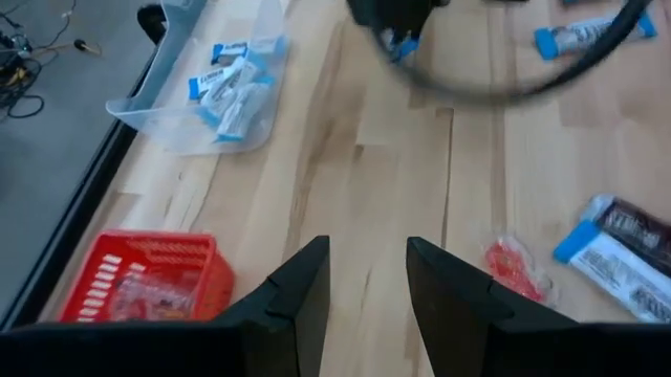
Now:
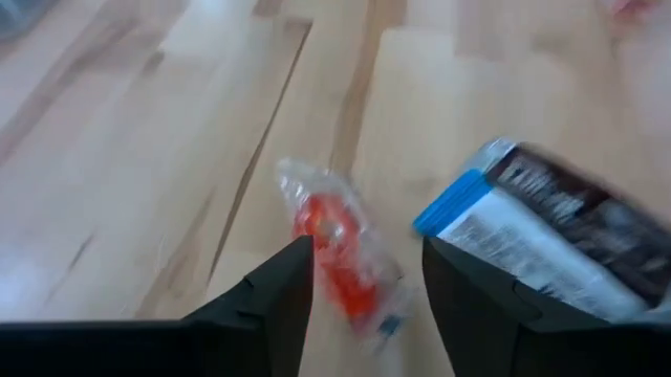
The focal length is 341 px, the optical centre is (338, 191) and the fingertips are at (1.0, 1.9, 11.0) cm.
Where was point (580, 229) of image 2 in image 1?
[661, 256]
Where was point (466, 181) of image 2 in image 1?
[583, 227]
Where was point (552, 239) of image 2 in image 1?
[641, 263]
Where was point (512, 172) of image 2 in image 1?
[612, 219]
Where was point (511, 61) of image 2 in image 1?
[606, 126]
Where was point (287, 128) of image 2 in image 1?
[459, 198]
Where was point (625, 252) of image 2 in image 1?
out of view
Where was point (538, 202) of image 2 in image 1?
[631, 238]
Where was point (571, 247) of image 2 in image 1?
[654, 268]
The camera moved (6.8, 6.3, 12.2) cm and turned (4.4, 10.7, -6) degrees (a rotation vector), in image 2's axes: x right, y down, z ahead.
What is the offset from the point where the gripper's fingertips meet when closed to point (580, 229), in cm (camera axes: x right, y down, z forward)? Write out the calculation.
Same point in image 1: (661, 256)
Lens distortion: small
With the camera's turn undone = (661, 256) rotated by (-4.4, -10.7, 6) degrees = (554, 299)
Disparity in y = 299 − 229 = 70 px
Pixels from centre = 299 − 191 = 108 px
Depth = (focal length × move down − pixels from centre × move ahead) / disparity = (341 × 6.3 − 108 × 12.2) / 70 = (2148.3 − 1317.6) / 70 = 830.7 / 70 = 11.9 cm
Right of the camera ≈ 8.6 cm
Down from the camera ≈ 1.4 cm
From the fingertips = (right, down, depth) − fingertips = (8.6, 1.4, 11.9) − (1.0, 1.9, 11.0) = (7.6, -0.5, 0.9) cm
Between the fingers? no
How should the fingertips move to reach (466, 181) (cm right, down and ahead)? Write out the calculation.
Same point in image 1: (583, 227)
Lens distortion: small
With the camera's turn undone = (583, 227) rotated by (-4.4, -10.7, 6) degrees = (494, 269)
Disparity in y = 269 − 181 = 88 px
Pixels from centre = 269 − 191 = 78 px
Depth = (focal length × move down − pixels from centre × move ahead) / disparity = (341 × 6.3 − 78 × 12.2) / 88 = (2148.3 − 951.6) / 88 = 1196.7 / 88 = 13.6 cm
Right of the camera = (x − centre x) × depth / focal length = (466 − 338) × 13.6 / 341 = 5.1 cm
Down from the camera = (y − centre y) × depth / focal length = (181 − 191) × 13.6 / 341 = -0.4 cm
From the fingertips = (right, down, depth) − fingertips = (5.1, -0.4, 13.6) − (1.0, 1.9, 11.0) = (4.1, -2.3, 2.6) cm
Between the fingers? no
